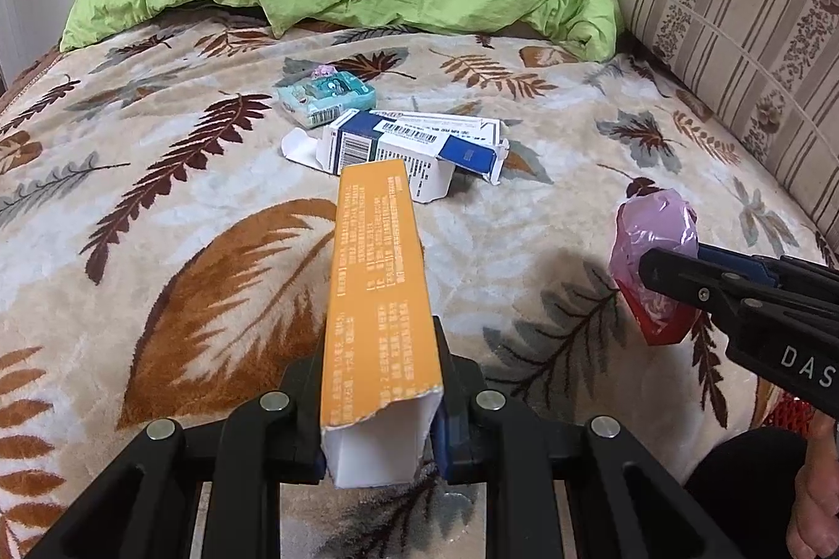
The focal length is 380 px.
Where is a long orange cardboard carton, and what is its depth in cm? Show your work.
Pixel: (378, 288)
Edge pixels: (326, 321), (434, 327)
Apparent span = sqrt((434 - 326)**2 + (327 - 321)**2) = 108 px
Real span ~ 2.3 cm
Distance = focal length * real span / apparent span = 380 * 2.3 / 108 = 8.1 cm
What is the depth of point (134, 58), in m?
0.414
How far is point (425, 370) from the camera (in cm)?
6.9
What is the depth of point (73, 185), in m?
0.224
